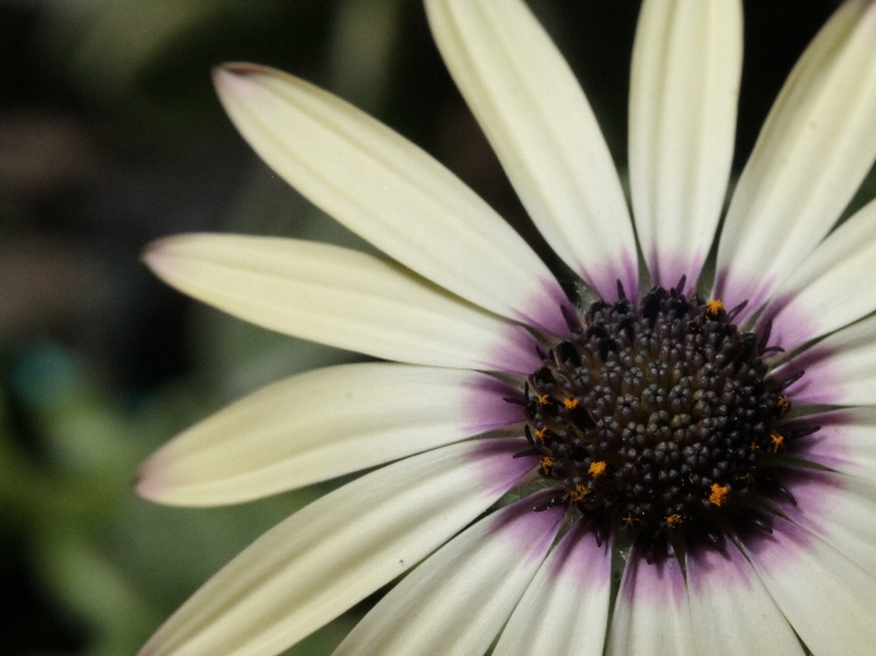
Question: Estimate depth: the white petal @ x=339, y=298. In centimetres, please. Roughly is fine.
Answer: 8cm.

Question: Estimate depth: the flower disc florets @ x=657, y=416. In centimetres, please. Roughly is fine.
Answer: 8cm.

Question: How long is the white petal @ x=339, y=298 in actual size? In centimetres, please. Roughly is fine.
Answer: 2cm.

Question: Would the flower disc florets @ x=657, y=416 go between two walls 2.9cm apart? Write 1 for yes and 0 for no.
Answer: 1

